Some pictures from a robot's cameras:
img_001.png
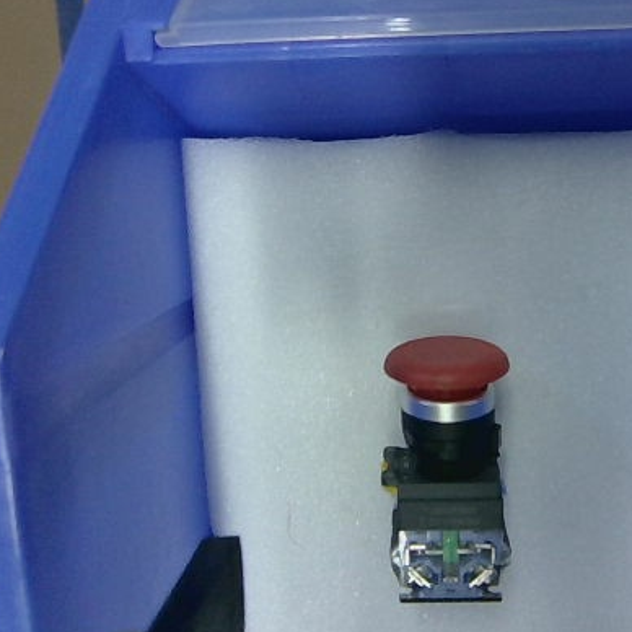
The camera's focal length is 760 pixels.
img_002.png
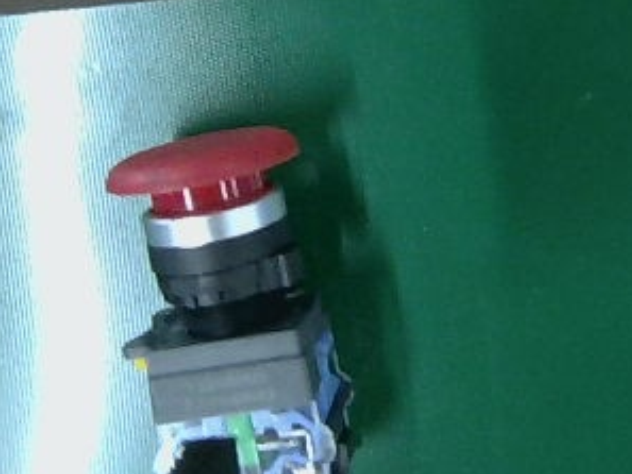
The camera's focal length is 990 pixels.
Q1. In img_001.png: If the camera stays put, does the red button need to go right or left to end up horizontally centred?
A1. left

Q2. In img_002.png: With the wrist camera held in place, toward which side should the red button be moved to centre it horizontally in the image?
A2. right

